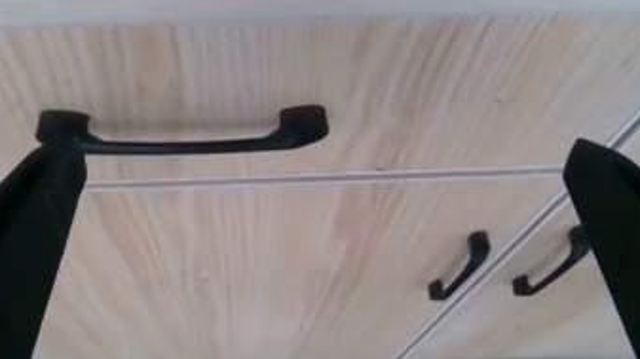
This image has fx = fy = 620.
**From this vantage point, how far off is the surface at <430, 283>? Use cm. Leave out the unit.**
52.0

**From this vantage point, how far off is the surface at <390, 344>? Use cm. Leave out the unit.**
72.5

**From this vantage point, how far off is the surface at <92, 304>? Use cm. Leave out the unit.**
50.8

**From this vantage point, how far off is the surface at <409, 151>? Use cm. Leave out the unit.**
32.2

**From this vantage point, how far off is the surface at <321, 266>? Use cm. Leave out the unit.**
46.7

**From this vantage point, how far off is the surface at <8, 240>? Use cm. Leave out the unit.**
9.5

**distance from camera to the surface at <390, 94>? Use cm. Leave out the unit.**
27.4

